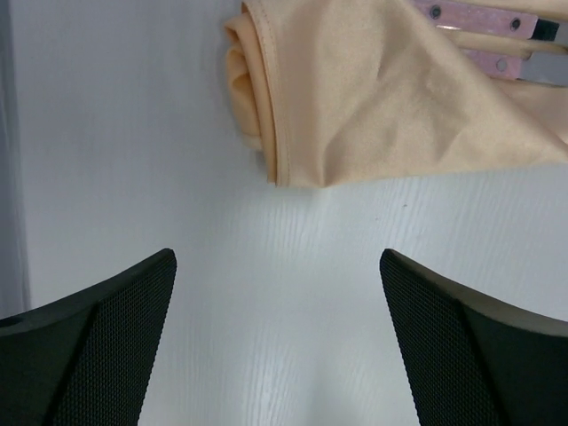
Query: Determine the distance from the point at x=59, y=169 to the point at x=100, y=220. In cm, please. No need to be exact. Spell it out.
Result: Four centimetres.
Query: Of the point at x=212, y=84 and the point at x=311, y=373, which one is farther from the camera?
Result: The point at x=311, y=373.
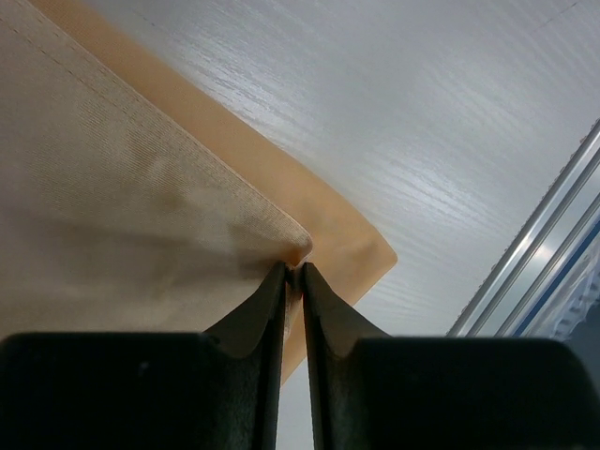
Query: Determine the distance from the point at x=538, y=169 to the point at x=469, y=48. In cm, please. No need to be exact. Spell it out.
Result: Nine centimetres.
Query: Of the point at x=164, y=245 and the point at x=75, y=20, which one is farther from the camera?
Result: The point at x=164, y=245.
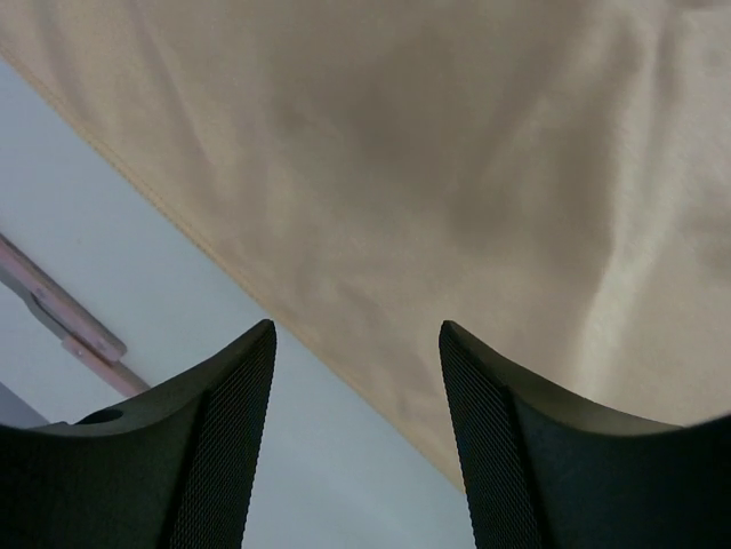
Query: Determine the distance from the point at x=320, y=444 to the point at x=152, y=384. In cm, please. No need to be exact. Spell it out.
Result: Twelve centimetres.
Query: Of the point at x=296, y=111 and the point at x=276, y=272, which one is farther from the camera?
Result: The point at x=276, y=272.
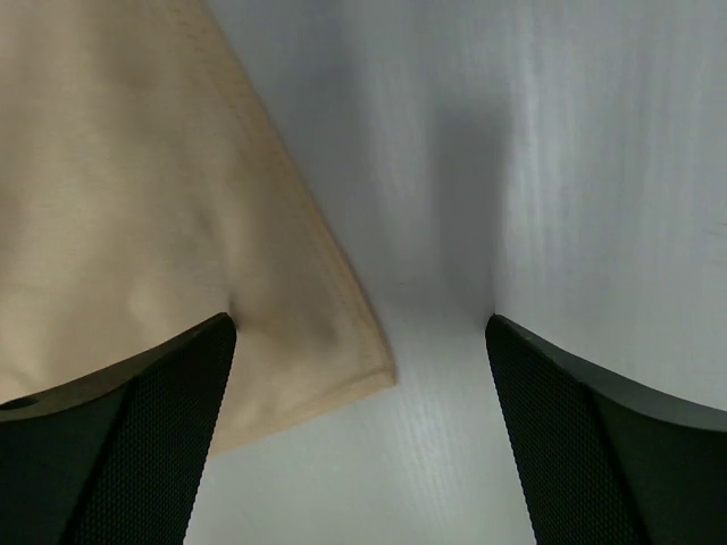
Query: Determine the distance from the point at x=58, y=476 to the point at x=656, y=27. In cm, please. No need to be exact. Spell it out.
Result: Sixteen centimetres.
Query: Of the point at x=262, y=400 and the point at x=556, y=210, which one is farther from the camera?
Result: The point at x=262, y=400.
